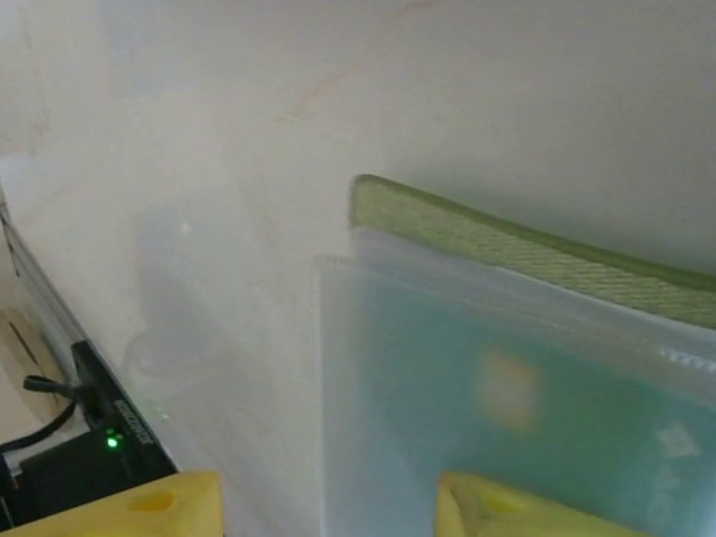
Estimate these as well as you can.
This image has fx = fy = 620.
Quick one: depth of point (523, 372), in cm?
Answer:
10.0
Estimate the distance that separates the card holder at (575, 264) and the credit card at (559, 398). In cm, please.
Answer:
2.2
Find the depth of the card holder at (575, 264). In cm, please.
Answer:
8.6
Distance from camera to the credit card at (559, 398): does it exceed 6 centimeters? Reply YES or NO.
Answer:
YES
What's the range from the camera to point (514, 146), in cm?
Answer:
9.3
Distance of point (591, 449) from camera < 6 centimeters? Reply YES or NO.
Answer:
NO
